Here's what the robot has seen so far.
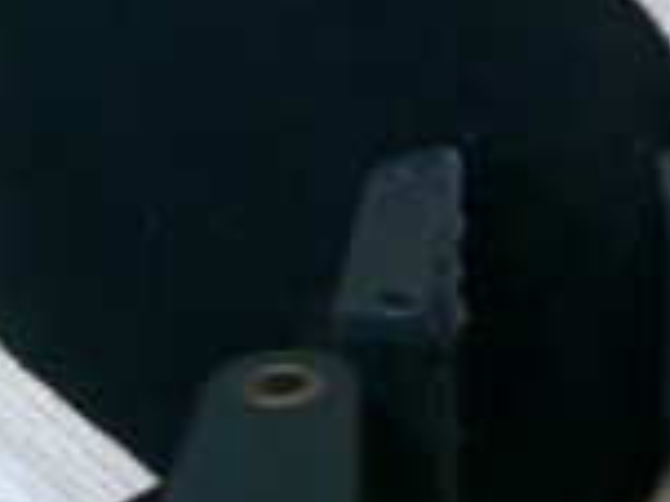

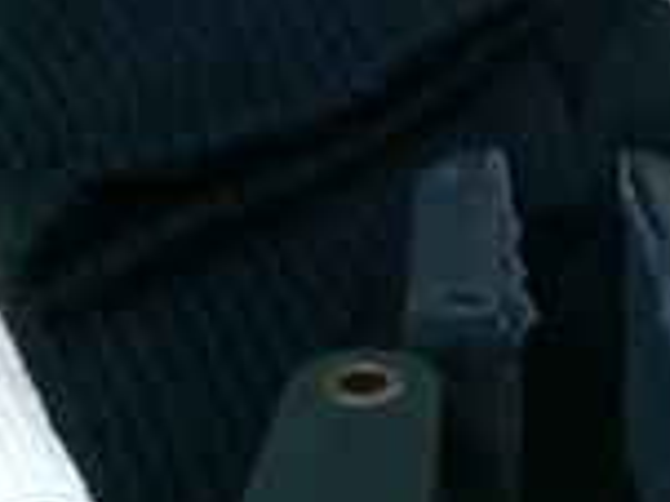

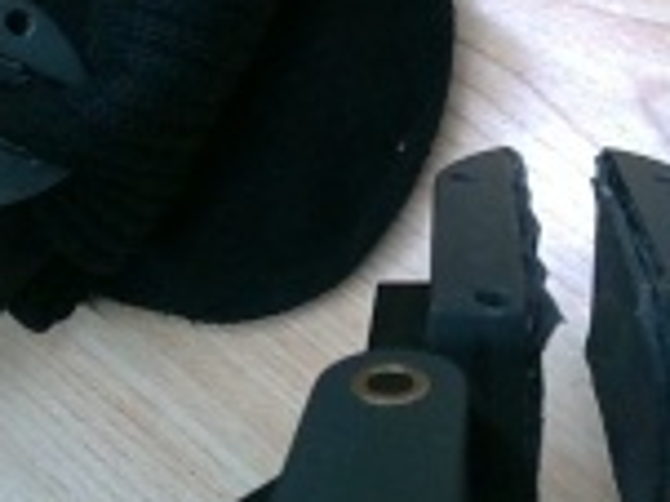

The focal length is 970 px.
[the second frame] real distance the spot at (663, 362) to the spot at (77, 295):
7 centimeters
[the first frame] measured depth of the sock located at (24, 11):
12 centimeters
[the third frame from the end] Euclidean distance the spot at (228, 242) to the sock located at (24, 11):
4 centimeters
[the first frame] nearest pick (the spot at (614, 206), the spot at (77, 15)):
The spot at (614, 206)
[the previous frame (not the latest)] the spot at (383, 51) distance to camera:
11 centimeters
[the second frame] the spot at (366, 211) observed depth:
11 centimeters
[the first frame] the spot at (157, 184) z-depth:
11 centimeters
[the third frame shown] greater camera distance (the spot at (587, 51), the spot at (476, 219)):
The spot at (587, 51)
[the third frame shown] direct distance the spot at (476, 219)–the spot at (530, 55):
7 centimeters
